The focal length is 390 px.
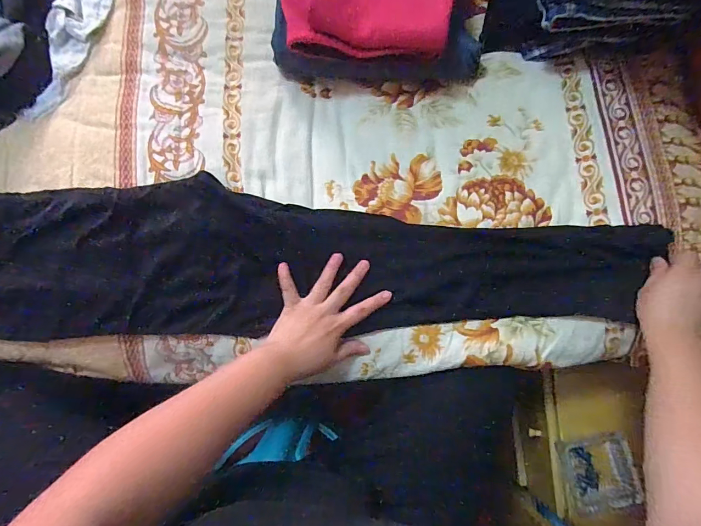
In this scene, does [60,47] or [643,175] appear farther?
[60,47]

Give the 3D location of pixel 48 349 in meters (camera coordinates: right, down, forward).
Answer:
(-0.387, 0.111, 0.515)

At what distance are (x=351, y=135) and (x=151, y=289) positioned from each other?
1.067 ft

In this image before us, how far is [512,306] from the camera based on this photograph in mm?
475

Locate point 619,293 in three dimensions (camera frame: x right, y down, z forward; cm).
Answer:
(32.4, 3.6, 46.6)

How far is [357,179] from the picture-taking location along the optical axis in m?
0.518

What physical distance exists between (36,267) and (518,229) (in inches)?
24.27

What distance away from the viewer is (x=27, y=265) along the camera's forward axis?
0.514 meters

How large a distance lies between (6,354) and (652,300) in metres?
0.766

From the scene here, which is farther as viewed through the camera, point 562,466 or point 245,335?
point 562,466

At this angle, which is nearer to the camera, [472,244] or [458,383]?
[472,244]

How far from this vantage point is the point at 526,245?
19.38 inches

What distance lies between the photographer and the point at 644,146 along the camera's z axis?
1.630 feet

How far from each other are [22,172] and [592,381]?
0.881m

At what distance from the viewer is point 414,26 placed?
479 millimetres

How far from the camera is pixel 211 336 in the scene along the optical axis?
0.499m

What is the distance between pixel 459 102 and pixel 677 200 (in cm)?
30.0

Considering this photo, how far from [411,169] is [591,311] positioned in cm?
28.1

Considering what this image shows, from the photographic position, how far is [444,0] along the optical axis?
1.551 feet

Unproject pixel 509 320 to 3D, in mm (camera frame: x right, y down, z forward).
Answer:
(192, 69, 470)

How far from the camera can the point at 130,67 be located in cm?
55.9
